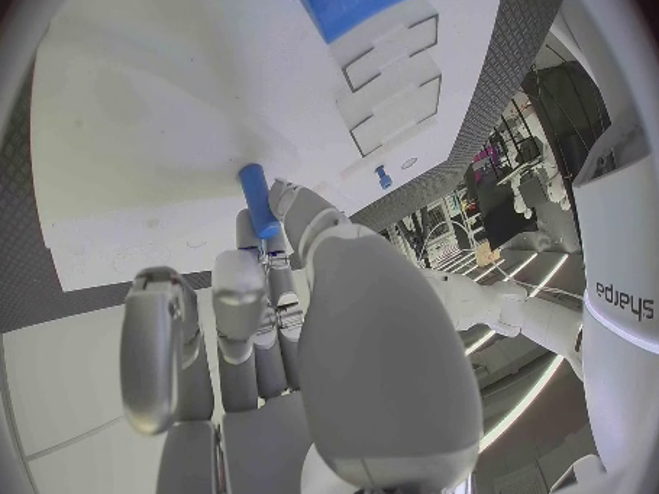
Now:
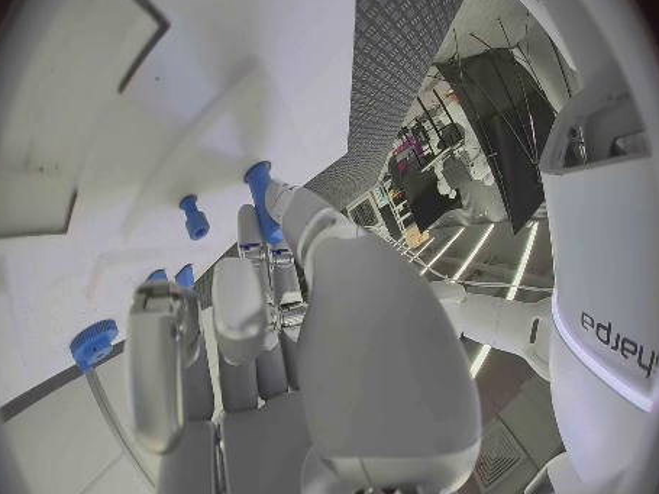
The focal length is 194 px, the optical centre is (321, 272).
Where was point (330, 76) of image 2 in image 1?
[454, 119]
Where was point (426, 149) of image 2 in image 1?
[504, 161]
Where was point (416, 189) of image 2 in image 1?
[490, 202]
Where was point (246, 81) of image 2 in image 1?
[426, 120]
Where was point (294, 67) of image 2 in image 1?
[442, 116]
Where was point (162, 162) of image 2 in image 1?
[386, 144]
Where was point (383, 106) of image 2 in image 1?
[474, 132]
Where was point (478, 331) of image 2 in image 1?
[534, 329]
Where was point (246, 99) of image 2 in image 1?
[422, 127]
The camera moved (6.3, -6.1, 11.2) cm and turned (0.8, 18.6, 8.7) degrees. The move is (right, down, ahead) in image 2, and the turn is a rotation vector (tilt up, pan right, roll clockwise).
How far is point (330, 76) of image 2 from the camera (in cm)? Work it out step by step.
Match in image 1: (454, 119)
Lens distortion: too large to triangulate
Depth: about 9.5 cm
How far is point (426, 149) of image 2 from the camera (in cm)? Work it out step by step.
Match in image 1: (504, 161)
Lens distortion: too large to triangulate
Depth: about 209.4 cm
